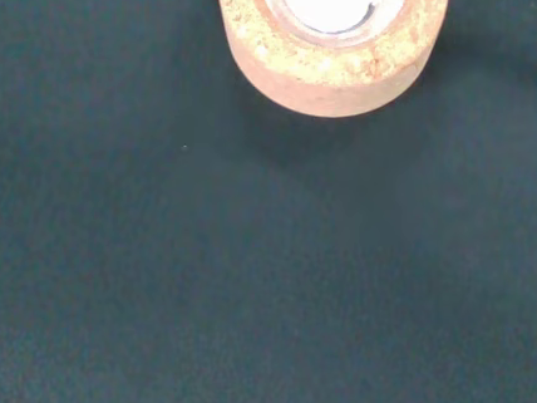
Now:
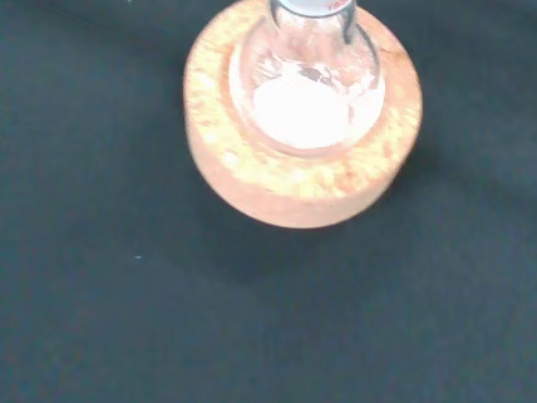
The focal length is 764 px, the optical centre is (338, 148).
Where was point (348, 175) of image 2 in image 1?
[375, 61]
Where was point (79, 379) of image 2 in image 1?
[141, 256]
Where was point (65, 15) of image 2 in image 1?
out of view
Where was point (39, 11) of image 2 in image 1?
out of view
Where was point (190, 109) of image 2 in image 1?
[223, 7]
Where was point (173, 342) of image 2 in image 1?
[222, 222]
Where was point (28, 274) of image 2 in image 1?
[90, 165]
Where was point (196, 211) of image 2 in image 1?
[238, 104]
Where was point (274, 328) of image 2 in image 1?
[314, 208]
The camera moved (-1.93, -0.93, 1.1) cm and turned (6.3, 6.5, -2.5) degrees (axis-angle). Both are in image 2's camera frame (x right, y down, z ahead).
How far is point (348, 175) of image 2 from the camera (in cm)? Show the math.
Match in image 1: (375, 61)
Lens distortion: small
Corrected for the turn = (375, 61) rotated by (-6.3, -6.5, 2.5) degrees = (290, 145)
Parallax in x = 290 − 348 = -58 px
Pixels from centre = 290 − 338 = -48 px
Depth = (focal length × move right − pixels from centre × move ahead) ÷ parallax = (764 × (-1.93) − (-48) × 1.1) ÷ (-58) = (-1474.52 − (-52.8)) ÷ (-58) = -1421.72 ÷ (-58) = 24.5 cm
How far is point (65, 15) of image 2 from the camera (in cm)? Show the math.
Match in image 1: out of view, so can't triangulate
Depth by eye ≈ 28.0 cm
